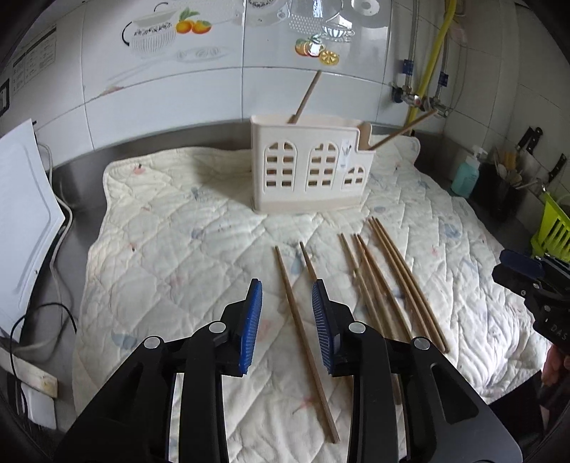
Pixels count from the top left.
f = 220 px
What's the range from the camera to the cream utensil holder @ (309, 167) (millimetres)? 303
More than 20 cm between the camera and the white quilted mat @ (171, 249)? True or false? True
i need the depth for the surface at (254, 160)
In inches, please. 11.4
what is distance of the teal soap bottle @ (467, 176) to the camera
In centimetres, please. 44.7
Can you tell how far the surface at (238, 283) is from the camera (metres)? 0.243
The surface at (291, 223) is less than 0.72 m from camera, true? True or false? True
